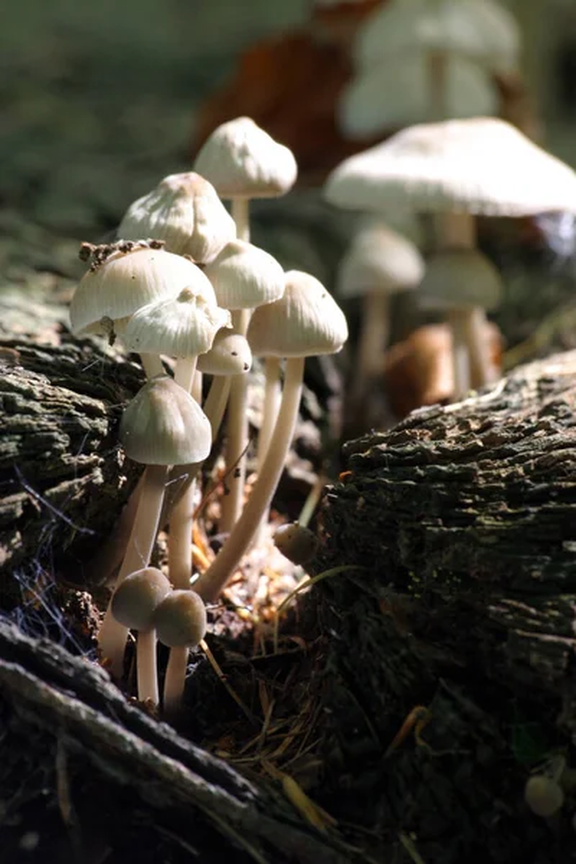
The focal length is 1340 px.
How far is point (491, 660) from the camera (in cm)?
22.5
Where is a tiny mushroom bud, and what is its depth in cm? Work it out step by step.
Location: (141, 618)
Edges: (138, 570), (147, 699)
Size in the image = √((147 − 138)² + (699 − 570)²) = 129 px
True size ≈ 2.3 cm
Distance = focal length × true size / size in the image = 1340 × 2.3 / 129 = 23.9 cm
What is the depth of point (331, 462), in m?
0.35
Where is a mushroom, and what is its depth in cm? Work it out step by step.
Location: (293, 343)
Edges: (212, 599), (313, 277)
Size in the image = √((313 − 212)² + (599 − 277)²) = 337 px
True size ≈ 6.6 cm
Distance = focal length × true size / size in the image = 1340 × 6.6 / 337 = 26.2 cm
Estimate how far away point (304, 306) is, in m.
0.26
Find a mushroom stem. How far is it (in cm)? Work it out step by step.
Location: (258, 490)
Edges: (212, 599), (301, 357)
Size in the image = √((301 − 212)² + (599 − 357)²) = 258 px
True size ≈ 5.2 cm
Distance = focal length × true size / size in the image = 1340 × 5.2 / 258 = 27.0 cm
